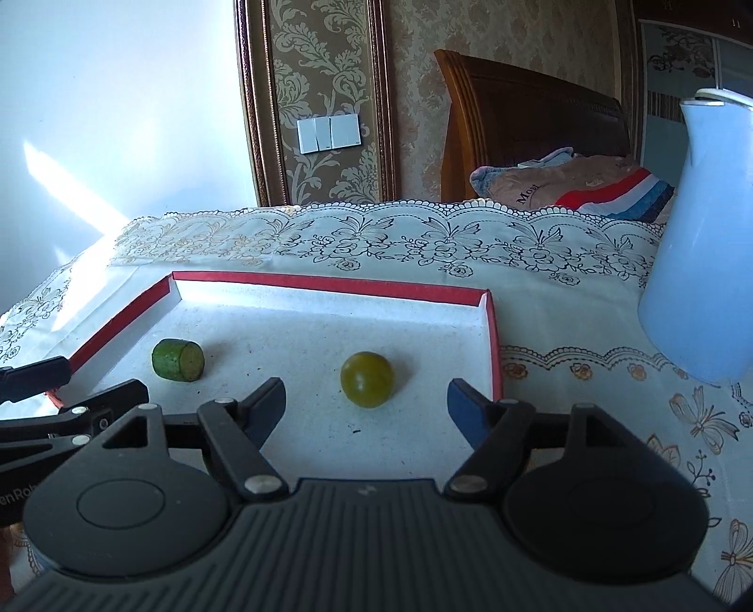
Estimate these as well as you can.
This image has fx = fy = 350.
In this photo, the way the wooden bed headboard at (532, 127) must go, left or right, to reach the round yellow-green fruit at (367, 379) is left.
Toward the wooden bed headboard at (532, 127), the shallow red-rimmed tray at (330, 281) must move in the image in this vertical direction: up.
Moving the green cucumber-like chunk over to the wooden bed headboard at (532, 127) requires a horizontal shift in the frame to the right.
